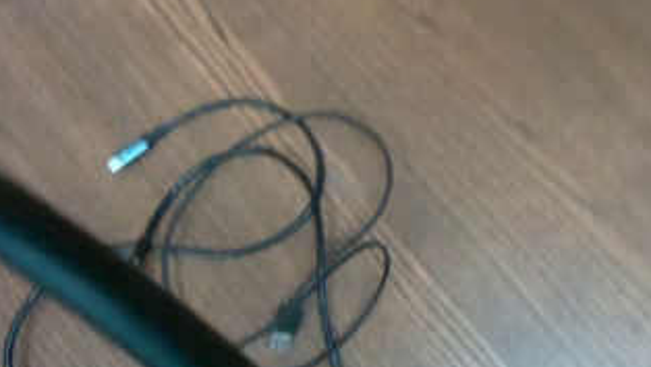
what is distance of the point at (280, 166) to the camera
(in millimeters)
478 mm.
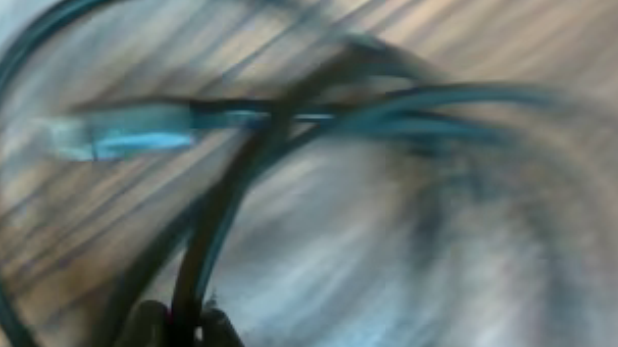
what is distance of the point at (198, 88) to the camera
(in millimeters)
149 mm.
